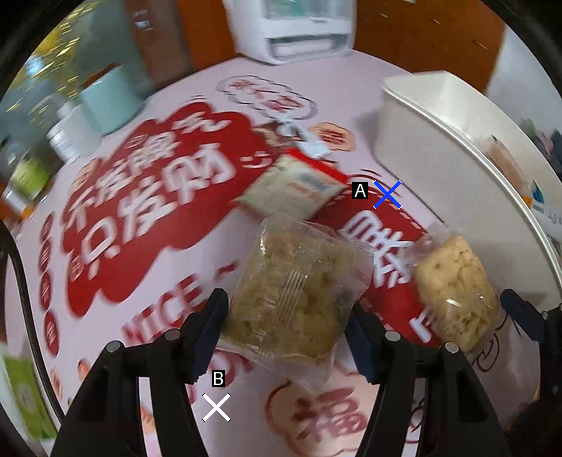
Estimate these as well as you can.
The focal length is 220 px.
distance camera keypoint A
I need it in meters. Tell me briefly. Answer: 0.19 metres.
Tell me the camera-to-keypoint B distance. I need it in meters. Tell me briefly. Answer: Close to 0.12 metres.
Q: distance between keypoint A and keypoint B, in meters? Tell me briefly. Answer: My estimate is 0.23 metres.
